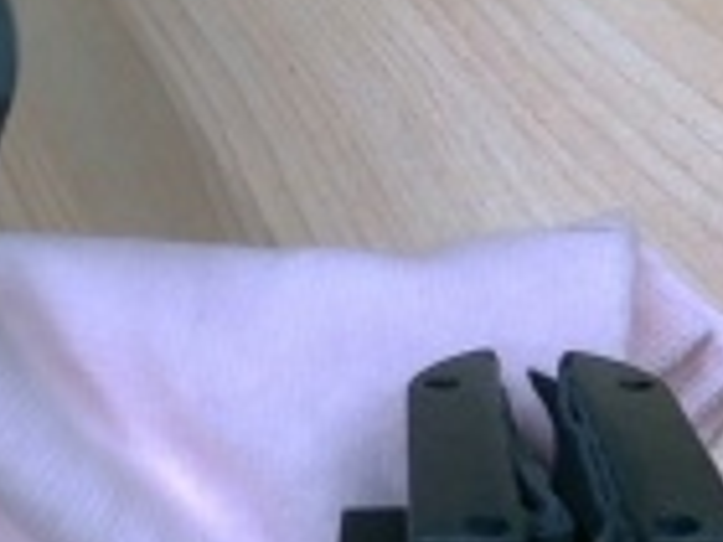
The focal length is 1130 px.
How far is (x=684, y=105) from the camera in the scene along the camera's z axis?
0.530ft

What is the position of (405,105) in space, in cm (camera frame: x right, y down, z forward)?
(0.7, -2.4, 16.7)

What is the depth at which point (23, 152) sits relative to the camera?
169 mm

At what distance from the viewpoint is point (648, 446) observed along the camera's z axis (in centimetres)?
7.8

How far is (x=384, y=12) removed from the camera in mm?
179

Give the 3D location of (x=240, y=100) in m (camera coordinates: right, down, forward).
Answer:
(-0.018, -0.025, 0.171)

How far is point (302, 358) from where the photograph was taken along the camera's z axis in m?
0.105

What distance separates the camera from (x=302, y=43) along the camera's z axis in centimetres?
17.7

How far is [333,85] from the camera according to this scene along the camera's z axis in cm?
17.1

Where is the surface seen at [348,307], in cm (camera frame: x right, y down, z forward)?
(-0.1, 0.4, 10.7)

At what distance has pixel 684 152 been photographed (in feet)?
0.513

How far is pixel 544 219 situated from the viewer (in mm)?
152
